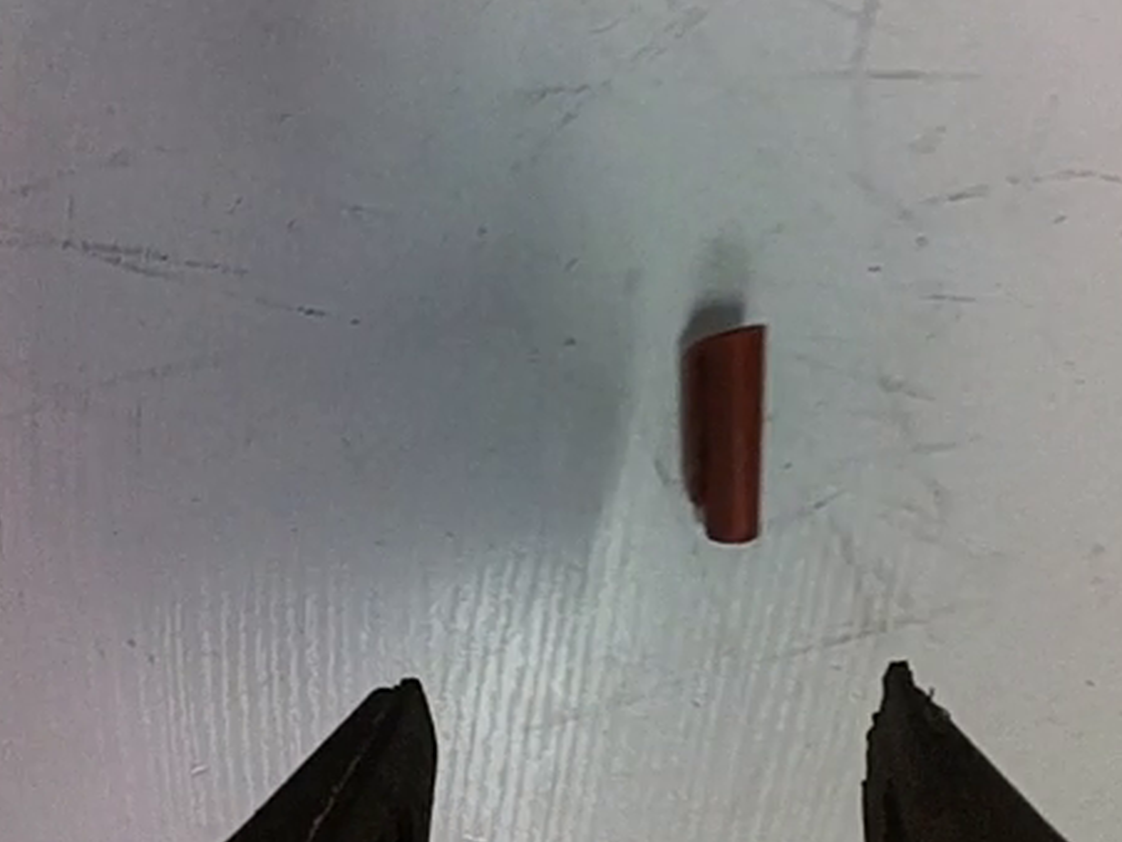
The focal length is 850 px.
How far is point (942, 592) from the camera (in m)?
0.186
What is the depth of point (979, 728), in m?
0.193
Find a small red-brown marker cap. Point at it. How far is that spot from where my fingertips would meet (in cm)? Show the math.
Where the fingertips would meet: pixel (659, 725), depth ~ 9.4 cm
Small red-brown marker cap: pixel (723, 433), depth ~ 15.8 cm
Forward = object depth - fingertip depth = 15.8 - 9.4 = 6.4 cm
Right of the fingertips ~ 1.2 cm
Down from the fingertips ~ -2.6 cm
Distance = sqrt(forward**2 + right**2 + down**2) = sqrt(6.4**2 + 1.2**2 + (-2.6)**2) = 7.0 cm
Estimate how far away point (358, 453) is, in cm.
14.3
